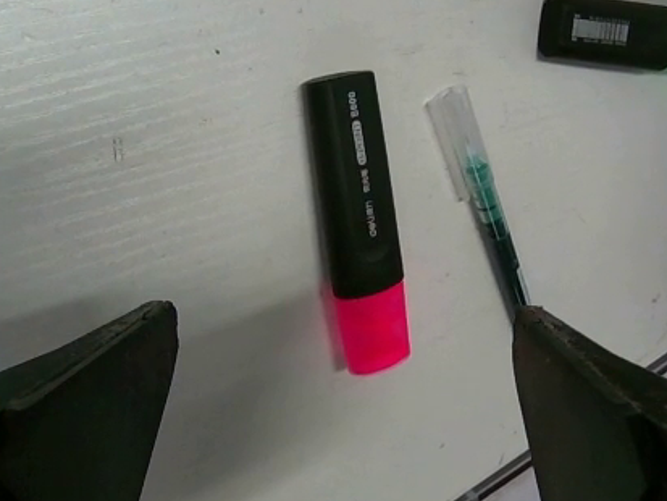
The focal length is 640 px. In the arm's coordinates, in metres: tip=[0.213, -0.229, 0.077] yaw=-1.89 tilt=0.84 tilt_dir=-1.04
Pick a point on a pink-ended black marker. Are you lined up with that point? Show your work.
Pink-ended black marker: pixel (346, 128)
Spot straight below the gripper: (226, 252)
Error right in the image ~ 0.036 m
Error up in the image ~ 0.037 m
Image right, in the arm's axes = (cos(yaw), sin(yaw)) = (cos(-1.89), sin(-1.89)) = (-0.314, -0.949)
Image up, in the arm's axes = (-sin(yaw), cos(yaw)) = (0.949, -0.314)
Move = error right * image right + error up * image up = 0.036 * (-0.314, -0.949) + 0.037 * (0.949, -0.314) = (0.024, -0.046) m
New position = tip + move = (0.213, -0.229) + (0.024, -0.046) = (0.237, -0.275) m
Distance to move = sqrt(0.024**2 + (-0.046)**2) = 0.052 m
Lined up (within 0.02 m)? 0.052 >= 0.02, so no
